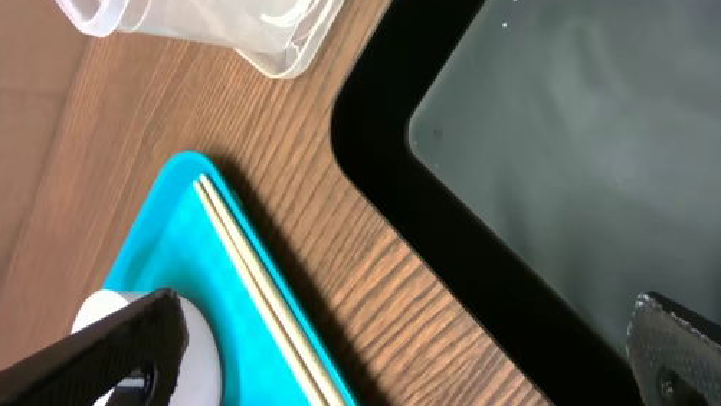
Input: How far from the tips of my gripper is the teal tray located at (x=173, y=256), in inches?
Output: 11.6
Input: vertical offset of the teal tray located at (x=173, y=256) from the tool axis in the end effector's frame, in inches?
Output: 5.5 down
